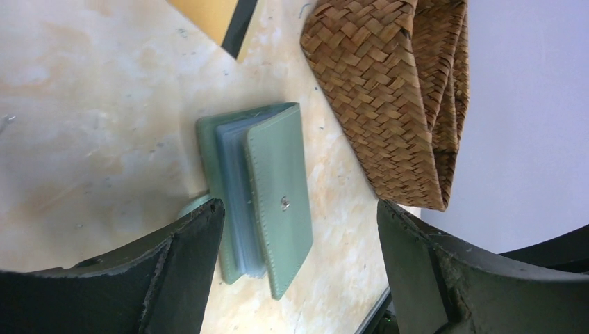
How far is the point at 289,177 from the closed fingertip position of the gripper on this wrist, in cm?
4.1

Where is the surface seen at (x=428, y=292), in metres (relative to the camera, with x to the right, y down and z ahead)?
(0.039, 0.038, 0.089)

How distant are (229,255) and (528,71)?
2.016ft

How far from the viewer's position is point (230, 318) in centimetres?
19.6

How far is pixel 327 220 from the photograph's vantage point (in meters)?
0.289

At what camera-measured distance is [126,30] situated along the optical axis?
12.4 cm

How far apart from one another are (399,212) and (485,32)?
0.599 meters

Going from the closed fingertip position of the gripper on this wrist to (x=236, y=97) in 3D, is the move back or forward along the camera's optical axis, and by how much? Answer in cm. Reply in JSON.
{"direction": "forward", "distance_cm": 2.9}

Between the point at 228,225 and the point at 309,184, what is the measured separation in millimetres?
96

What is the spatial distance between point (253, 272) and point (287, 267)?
20mm

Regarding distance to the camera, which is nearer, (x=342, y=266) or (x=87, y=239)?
(x=87, y=239)

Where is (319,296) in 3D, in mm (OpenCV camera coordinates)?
(19, 127, 295)

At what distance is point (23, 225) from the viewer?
105mm

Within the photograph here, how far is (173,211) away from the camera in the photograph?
153 millimetres

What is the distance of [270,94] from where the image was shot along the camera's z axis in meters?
0.202

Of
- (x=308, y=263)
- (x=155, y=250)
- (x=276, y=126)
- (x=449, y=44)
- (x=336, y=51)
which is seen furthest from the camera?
(x=449, y=44)

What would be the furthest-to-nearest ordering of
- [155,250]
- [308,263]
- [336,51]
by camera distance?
[308,263] → [336,51] → [155,250]

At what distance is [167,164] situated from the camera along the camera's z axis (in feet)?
0.481

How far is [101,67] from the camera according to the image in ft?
0.388

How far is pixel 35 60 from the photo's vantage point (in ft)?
0.336

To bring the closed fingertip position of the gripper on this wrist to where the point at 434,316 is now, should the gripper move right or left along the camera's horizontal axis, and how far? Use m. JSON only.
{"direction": "right", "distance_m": 0.039}

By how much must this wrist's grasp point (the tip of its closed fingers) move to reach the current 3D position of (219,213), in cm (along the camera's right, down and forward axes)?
(-3.7, 0.3, -0.9)

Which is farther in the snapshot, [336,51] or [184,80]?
[336,51]

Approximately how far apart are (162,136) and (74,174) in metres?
0.040

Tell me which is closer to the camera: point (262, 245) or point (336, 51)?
point (262, 245)

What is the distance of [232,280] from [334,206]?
137 mm

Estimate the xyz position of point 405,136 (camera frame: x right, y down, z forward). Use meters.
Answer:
(0.091, -0.026, 0.255)
